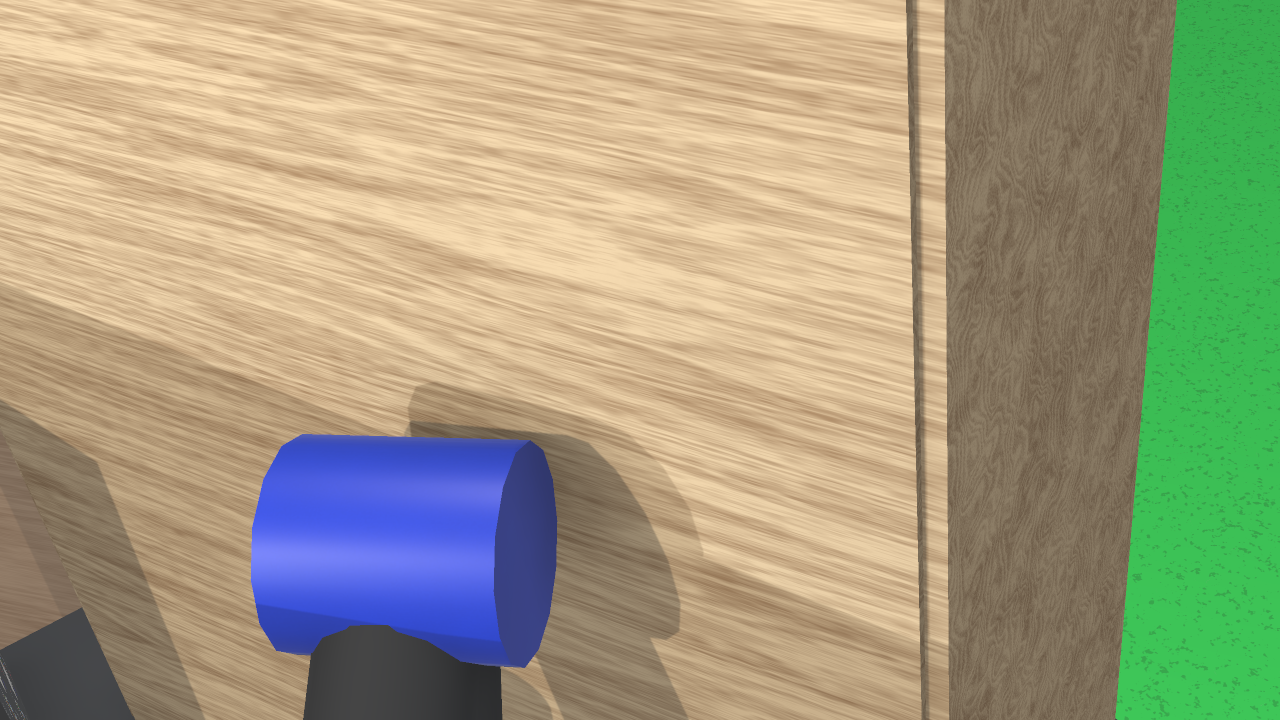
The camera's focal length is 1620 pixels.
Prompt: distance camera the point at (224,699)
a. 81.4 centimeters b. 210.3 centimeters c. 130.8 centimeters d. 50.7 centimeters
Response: a.

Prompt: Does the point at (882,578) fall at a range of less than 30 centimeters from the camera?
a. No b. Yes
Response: a.

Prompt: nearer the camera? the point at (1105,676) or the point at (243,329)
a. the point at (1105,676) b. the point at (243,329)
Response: b.

